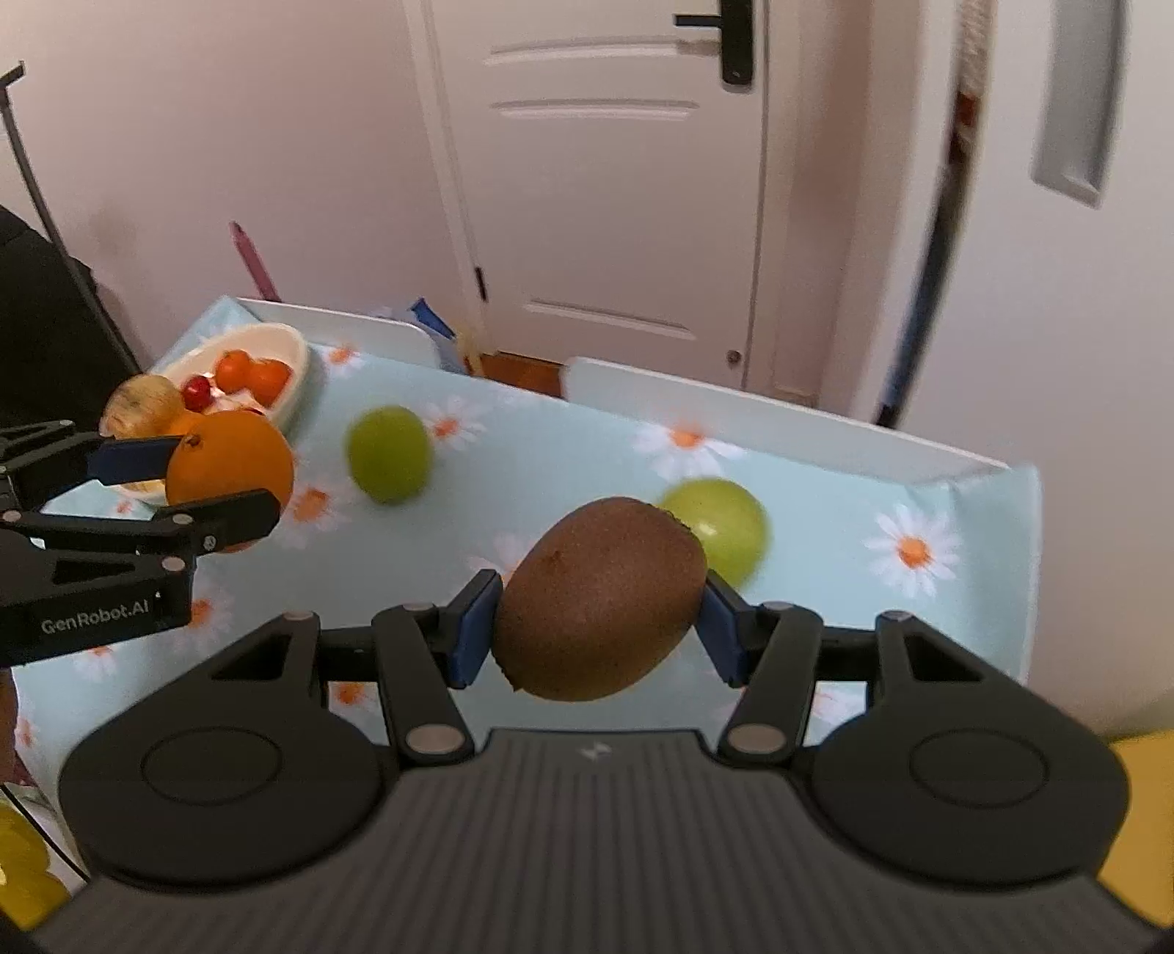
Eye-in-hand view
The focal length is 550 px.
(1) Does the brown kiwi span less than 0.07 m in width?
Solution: Yep
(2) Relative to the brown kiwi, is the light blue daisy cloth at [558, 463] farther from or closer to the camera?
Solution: Farther
